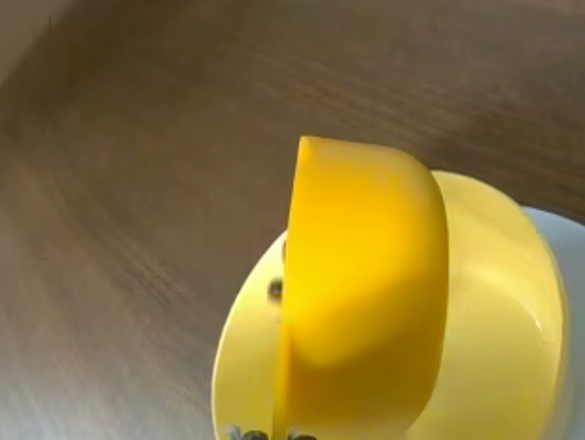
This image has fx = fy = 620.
Please tell me the depth of the scoop @ 364,310 as seen from the camera. Report lengths in inches. Roughly is fine. Return JSON. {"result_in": 4}
Camera-to-point at 218,222 range, in inches? Roughly is fine. Return JSON. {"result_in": 16}
What is the distance between the camera and the point at 258,21, in inches? Roughly is fine. Return JSON. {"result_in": 20}
From the camera's viewpoint, is the point at 459,122 closer in than the point at 576,380? Return JSON. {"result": false}
What's the depth to the point at 307,63, in inches? Roughly is fine. Return JSON. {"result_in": 17}
Depth check: which is nearer the camera, the point at 142,397 or the point at 311,334? Return JSON. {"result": "point at 311,334"}
Determine the distance from the point at 218,222 to the scoop @ 364,310. Report lengths in inches. Roughly is fine. Return JSON. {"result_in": 12}
